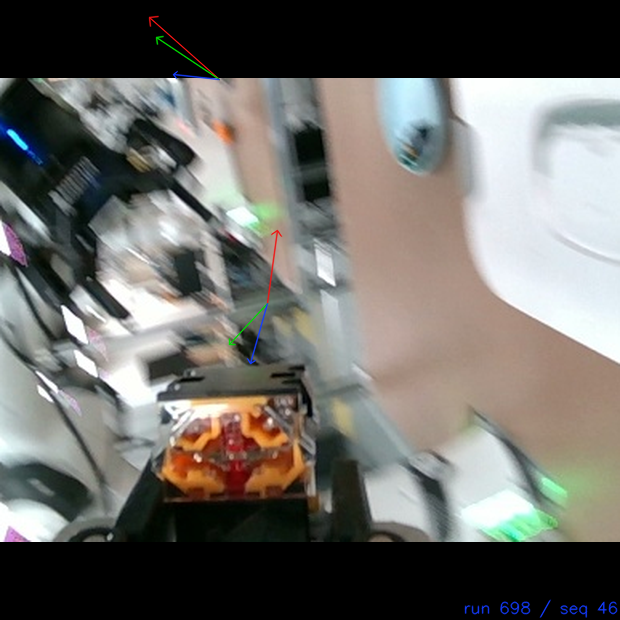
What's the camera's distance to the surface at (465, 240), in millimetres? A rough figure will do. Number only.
886
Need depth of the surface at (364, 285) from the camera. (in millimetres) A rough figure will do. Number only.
1415
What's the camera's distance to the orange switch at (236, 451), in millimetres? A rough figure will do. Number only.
135
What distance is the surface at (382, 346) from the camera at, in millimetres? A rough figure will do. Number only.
1410
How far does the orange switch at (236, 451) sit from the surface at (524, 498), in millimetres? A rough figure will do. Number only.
824
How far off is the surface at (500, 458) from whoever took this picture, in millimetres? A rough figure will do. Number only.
897
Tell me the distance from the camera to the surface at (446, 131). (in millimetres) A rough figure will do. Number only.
851
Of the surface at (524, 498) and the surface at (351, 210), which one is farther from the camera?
surface at (351, 210)
